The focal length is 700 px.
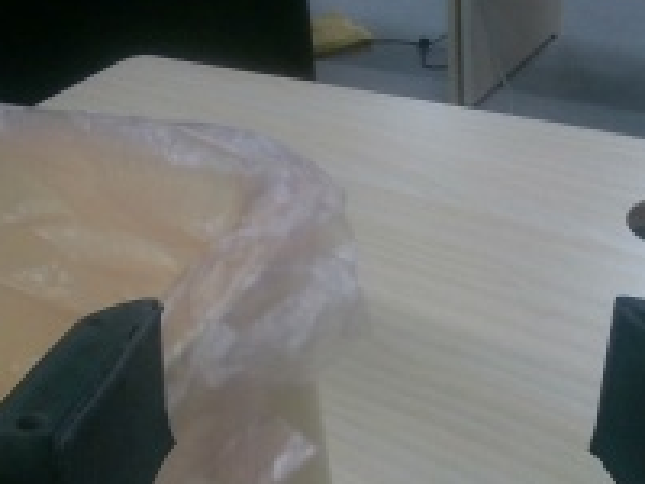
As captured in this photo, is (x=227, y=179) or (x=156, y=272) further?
(x=156, y=272)

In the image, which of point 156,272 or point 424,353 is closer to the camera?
point 156,272

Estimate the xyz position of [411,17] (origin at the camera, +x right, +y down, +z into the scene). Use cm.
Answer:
(29.4, -73.9, 238.1)

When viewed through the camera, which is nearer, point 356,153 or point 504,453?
point 504,453

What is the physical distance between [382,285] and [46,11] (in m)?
1.01

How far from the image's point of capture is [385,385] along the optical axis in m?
0.32

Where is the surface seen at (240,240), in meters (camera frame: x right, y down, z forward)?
(-0.018, 0.000, 0.158)

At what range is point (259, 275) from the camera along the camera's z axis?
6.01 inches

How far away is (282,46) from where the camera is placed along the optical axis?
1.62 metres

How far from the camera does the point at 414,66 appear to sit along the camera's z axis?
7.087ft

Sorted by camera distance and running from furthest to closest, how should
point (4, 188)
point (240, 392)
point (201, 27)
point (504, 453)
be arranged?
point (201, 27) → point (504, 453) → point (4, 188) → point (240, 392)

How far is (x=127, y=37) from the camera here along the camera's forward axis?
4.323 ft

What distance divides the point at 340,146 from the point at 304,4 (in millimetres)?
1194

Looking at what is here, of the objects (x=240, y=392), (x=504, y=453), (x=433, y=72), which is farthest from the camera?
(x=433, y=72)

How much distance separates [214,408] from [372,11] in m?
2.46

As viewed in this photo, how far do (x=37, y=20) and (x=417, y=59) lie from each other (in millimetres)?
1298

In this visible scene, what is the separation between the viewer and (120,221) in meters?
0.24

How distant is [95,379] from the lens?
7.6 centimetres

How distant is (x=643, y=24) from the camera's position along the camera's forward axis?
2.21m

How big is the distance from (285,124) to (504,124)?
0.16 meters

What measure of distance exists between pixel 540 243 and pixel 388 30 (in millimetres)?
2126

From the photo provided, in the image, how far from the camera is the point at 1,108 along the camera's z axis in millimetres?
248

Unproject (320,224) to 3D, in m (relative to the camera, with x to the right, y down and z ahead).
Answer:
(0.000, -0.004, 0.170)
